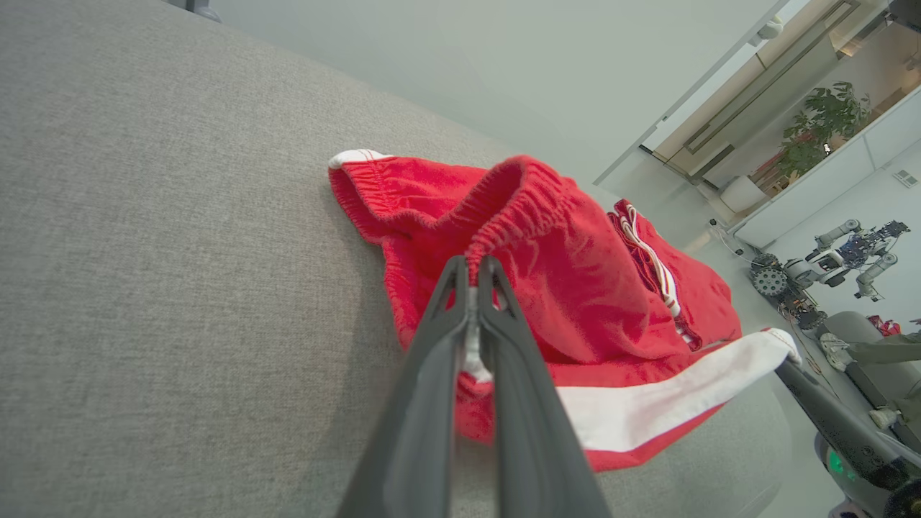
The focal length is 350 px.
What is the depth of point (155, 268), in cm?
13.8
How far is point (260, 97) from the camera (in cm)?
24.0
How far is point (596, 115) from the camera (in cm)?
79.7
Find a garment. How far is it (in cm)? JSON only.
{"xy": [596, 287], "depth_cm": 17.3}
